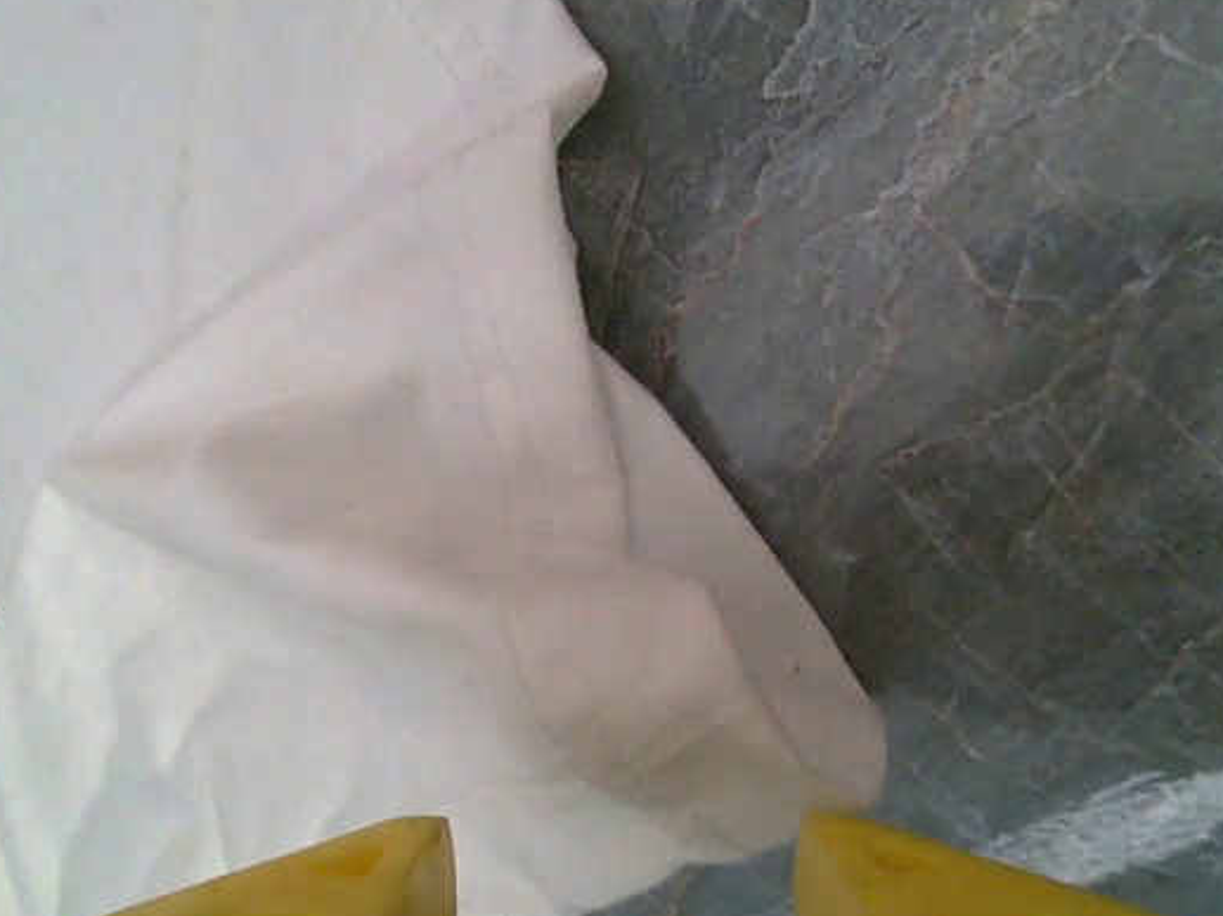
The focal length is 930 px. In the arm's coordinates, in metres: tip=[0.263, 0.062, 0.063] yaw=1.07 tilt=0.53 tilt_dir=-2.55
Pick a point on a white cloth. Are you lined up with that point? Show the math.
White cloth: pixel (377, 557)
Going straight down, the gripper lands at: (736, 730)
Offset right in the picture ≈ -0.060 m
Offset up in the picture ≈ 0.015 m
Picture right, in the arm's axes = (cos(yaw), sin(yaw)) = (cos(1.07), sin(1.07)) = (0.480, 0.877)
Picture up, in the arm's axes = (-sin(yaw), cos(yaw)) = (-0.877, 0.480)
Move = offset right · picture right + offset up · picture up = -0.060 · (0.480, 0.877) + 0.015 · (-0.877, 0.480) = (-0.042, -0.045) m
Target = tip + move = (0.263, 0.062) + (-0.042, -0.045) = (0.221, 0.017) m
Length of the move = √((-0.042)² + (-0.045)²) = 0.062 m
Lined up (within 0.02 m)? 0.062 ≥ 0.02, so no
